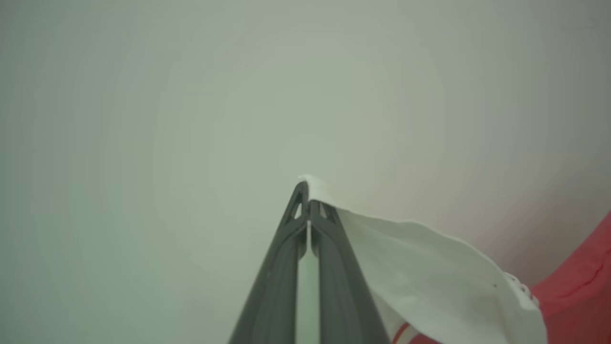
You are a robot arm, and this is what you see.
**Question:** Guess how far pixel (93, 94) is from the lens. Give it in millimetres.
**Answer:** 210 millimetres

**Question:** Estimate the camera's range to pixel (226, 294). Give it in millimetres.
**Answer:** 237 millimetres

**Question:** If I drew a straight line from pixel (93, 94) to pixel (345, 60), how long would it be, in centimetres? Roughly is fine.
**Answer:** 30 centimetres

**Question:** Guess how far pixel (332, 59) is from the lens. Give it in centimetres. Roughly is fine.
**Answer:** 31 centimetres

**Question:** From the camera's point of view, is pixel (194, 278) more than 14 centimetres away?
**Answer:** yes

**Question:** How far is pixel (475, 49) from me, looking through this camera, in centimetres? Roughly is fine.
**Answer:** 36 centimetres

